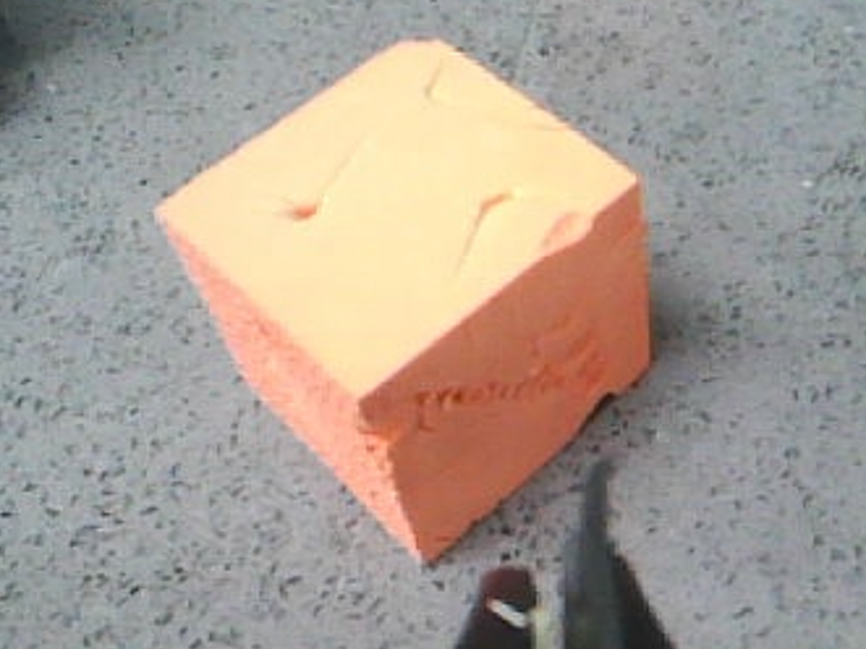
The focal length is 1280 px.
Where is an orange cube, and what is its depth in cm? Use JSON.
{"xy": [419, 263], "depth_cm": 21.2}
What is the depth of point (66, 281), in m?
0.298
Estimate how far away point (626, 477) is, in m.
0.252
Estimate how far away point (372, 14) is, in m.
0.343
